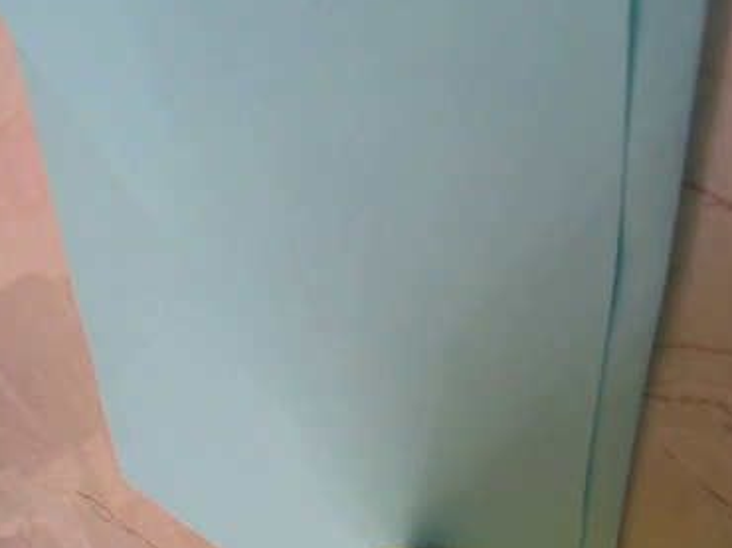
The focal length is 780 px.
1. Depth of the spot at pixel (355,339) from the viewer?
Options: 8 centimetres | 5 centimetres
8 centimetres
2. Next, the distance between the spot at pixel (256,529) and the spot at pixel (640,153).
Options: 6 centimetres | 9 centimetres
9 centimetres
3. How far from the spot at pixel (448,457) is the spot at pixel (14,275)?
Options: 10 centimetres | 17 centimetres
10 centimetres
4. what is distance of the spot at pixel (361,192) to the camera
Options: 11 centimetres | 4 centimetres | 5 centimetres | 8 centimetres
8 centimetres
